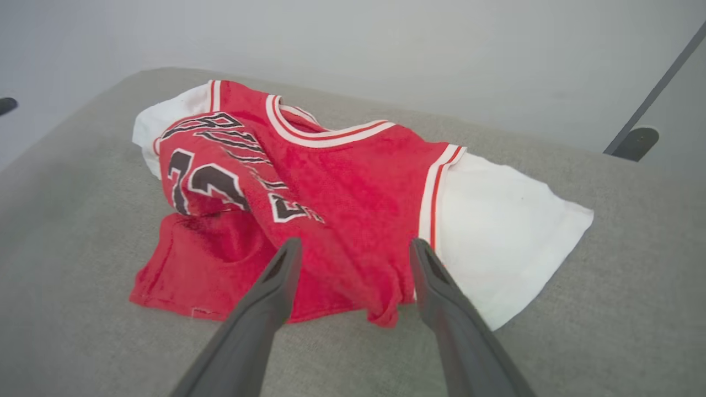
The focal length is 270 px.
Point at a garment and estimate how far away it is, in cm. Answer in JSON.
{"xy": [383, 205], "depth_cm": 23.3}
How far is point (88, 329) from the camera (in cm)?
20.9
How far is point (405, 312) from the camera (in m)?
0.185
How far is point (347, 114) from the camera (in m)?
0.329
